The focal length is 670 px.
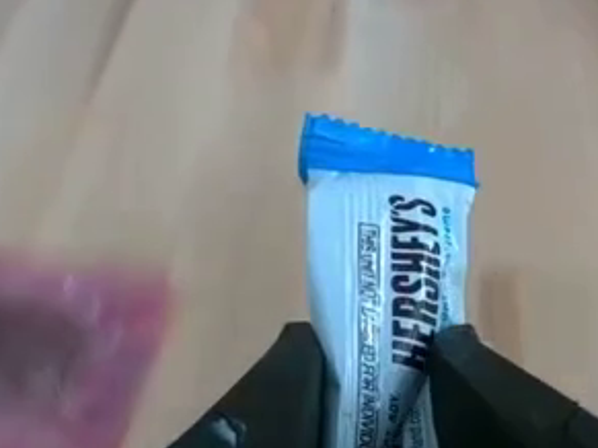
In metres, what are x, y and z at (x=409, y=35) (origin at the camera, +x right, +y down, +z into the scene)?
(0.041, -0.069, 0.249)

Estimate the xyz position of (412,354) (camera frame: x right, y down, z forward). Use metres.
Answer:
(0.016, 0.019, 0.095)

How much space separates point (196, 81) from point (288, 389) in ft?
0.597

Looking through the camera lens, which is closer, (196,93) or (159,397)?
(159,397)

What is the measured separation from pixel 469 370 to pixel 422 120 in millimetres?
148

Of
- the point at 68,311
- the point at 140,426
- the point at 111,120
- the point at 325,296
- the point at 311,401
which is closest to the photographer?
the point at 311,401

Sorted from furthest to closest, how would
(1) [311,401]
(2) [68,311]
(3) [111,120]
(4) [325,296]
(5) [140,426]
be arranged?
(3) [111,120] > (2) [68,311] > (5) [140,426] > (4) [325,296] > (1) [311,401]

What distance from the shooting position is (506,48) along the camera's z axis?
241 millimetres

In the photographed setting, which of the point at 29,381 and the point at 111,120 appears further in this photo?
the point at 111,120

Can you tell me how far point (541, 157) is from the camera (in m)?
0.208

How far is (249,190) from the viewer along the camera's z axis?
0.209 meters

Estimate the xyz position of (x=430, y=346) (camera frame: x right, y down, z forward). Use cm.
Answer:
(1.9, 1.8, 9.6)

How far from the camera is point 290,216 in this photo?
0.659 ft

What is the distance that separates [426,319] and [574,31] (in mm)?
187

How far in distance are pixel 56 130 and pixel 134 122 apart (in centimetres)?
2.7

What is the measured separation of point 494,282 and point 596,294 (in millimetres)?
27

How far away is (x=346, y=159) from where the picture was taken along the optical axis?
4.51 inches

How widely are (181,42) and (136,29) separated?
21 mm

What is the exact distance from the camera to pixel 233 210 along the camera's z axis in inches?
8.04

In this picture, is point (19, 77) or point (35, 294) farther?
point (19, 77)

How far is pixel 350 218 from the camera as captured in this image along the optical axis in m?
0.108

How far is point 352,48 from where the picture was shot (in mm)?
248

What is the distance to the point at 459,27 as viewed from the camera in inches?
9.87
